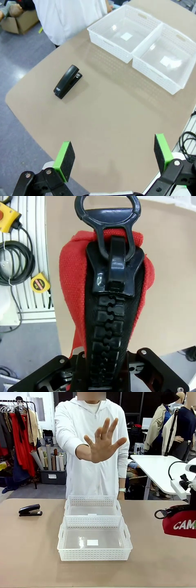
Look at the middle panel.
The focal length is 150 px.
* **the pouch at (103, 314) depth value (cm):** 6.9
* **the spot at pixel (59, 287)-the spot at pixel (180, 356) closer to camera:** spot at pixel (59, 287)
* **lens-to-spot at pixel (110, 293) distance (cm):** 6.8
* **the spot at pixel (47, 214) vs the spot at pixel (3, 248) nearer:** spot at pixel (47, 214)
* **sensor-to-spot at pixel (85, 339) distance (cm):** 7.6
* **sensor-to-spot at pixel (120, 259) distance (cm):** 7.0
